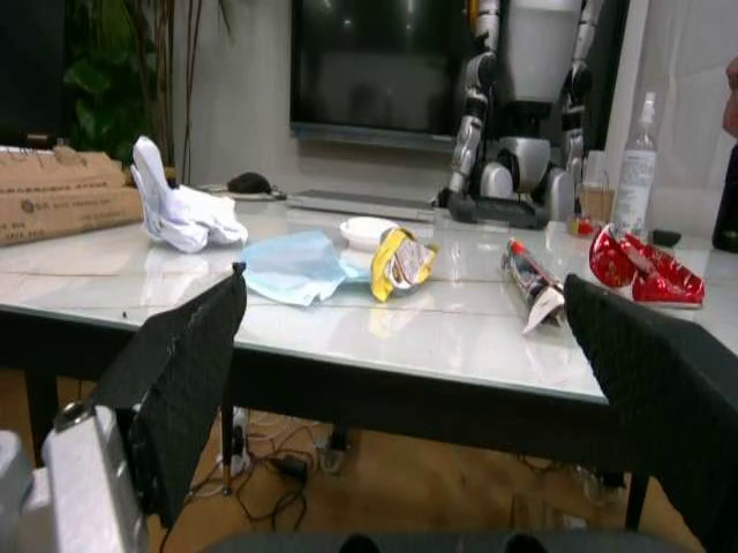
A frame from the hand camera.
Question: Tell me if the spot at pixel 239,164 is nearer to the camera than 5 metres.
1) Yes
2) No
Answer: 1

Question: Say the depth of the spot at pixel 245,77.
1) 2.66 metres
2) 4.25 metres
Answer: 1

Question: Say which is more distant from the camera: the spot at pixel 703,65 or the spot at pixel 257,33.
1) the spot at pixel 703,65
2) the spot at pixel 257,33
Answer: 2

Question: How far are the spot at pixel 158,58 and the spot at pixel 310,154 from each other?
1) 11.35 metres
2) 2.37 metres
3) 1.08 metres
4) 5.18 metres
Answer: 3

Question: 1 metre: is the spot at pixel 164,33 farther than that from the camera?
1) Yes
2) No
Answer: 1

Question: What depth would a depth sensor at the camera report for the spot at pixel 310,154?
1) 2.70 metres
2) 12.22 metres
3) 7.38 metres
4) 4.46 metres
Answer: 1

Question: Please report the distance between the lens and the spot at pixel 158,58.
1) 3.50 metres
2) 2.42 metres
Answer: 2

